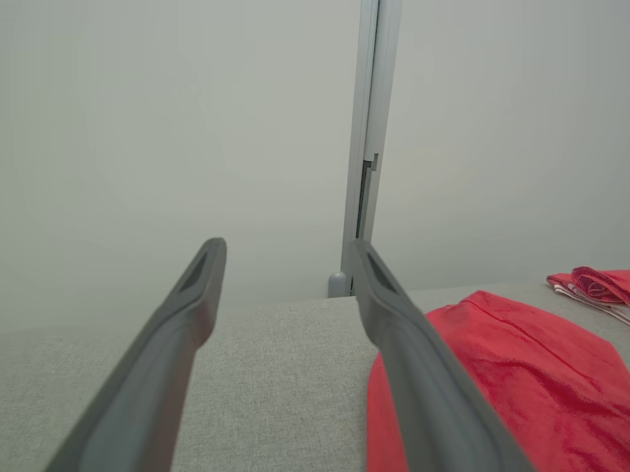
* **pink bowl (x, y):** Pink bowl not found
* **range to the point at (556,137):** 69cm
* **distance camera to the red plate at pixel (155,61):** Not in the image
